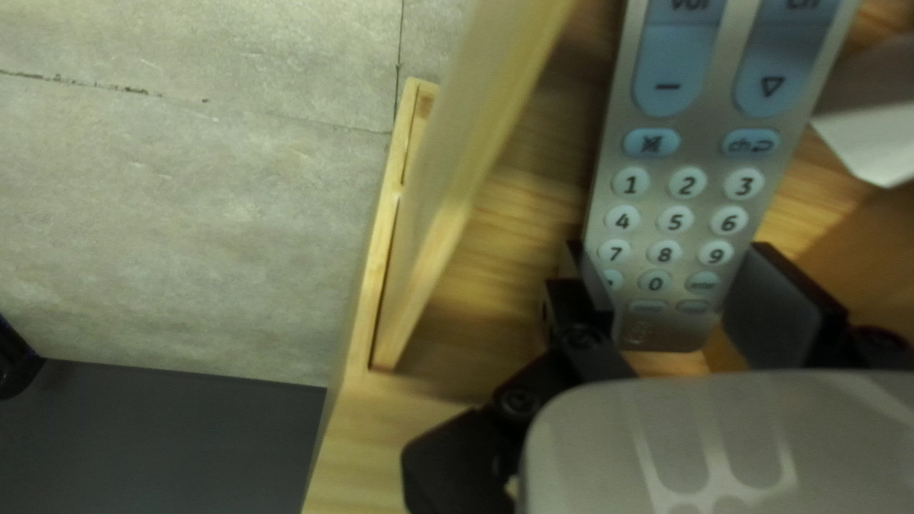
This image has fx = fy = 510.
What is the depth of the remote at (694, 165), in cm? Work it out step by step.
Physical size ≈ 4.7 cm
Edge pixels: (600, 147), (778, 182)
Size in pixels = √((778 − 600)² + (182 − 147)²) = 181 px
Distance from the camera = focal length × physical size / size in pixels = 510 × 4.7 / 181 = 13.2 cm
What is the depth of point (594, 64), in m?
0.134
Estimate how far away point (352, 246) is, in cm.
33.4
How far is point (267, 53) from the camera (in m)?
0.235
